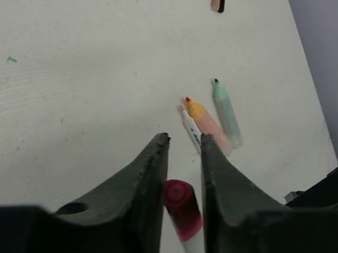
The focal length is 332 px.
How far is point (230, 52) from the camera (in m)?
0.524
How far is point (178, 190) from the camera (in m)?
0.132
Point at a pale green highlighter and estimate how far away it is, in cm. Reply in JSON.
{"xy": [226, 113], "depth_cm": 46.8}
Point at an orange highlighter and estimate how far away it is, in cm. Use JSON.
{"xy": [203, 119], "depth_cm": 43.0}
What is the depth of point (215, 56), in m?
0.494
